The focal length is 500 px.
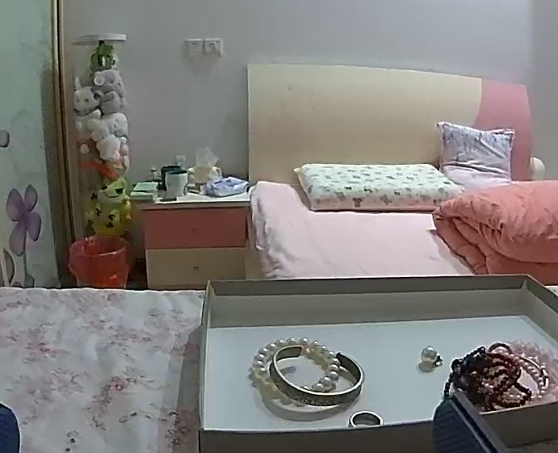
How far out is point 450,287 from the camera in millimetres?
457

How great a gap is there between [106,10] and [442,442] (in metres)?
2.401

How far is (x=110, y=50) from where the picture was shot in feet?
6.496

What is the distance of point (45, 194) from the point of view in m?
1.990

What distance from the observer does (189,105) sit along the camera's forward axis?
2250 mm

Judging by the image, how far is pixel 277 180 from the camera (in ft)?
7.593

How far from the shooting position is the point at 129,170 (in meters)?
2.284

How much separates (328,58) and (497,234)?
133.3 cm

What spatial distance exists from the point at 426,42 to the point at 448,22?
0.572 ft

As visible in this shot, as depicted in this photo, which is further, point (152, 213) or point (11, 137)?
point (152, 213)

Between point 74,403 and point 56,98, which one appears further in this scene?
point 56,98

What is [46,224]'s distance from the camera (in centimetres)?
197.5

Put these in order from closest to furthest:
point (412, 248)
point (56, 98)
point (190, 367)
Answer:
point (190, 367), point (412, 248), point (56, 98)

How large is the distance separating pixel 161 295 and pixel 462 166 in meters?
2.070

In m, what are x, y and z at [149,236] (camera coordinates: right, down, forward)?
(-0.541, 0.038, 2.047)

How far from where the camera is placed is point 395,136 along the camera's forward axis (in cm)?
231.4

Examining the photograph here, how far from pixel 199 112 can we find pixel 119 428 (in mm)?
2107

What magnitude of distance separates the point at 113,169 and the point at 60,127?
1.194ft

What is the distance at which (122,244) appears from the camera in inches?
81.49

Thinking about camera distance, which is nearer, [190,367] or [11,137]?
[190,367]

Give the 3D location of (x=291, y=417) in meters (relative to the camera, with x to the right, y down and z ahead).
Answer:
(0.009, 0.122, 0.304)

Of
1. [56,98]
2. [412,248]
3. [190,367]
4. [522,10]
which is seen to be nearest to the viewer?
[190,367]

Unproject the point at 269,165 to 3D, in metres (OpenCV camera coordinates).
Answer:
(-0.042, -0.279, 2.286)
